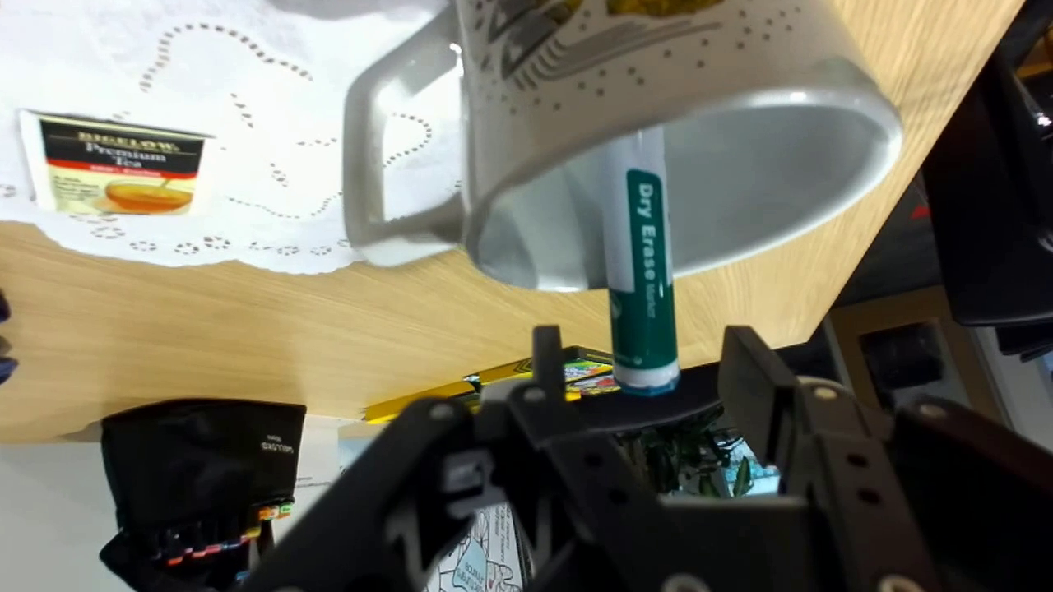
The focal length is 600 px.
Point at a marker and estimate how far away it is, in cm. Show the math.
Location: (634, 154)
Edges: (606, 264), (670, 260)
Size in pixels = sqrt((670 - 606)**2 + (264 - 260)**2) = 64 px
Physical size ~ 1.6 cm
Distance = focal length * physical size / size in pixels = 600 * 1.6 / 64 = 15.0 cm
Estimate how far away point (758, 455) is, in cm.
14.2
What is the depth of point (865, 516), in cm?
8.3
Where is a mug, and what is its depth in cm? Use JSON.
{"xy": [736, 72], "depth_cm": 9.3}
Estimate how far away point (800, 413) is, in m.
0.120
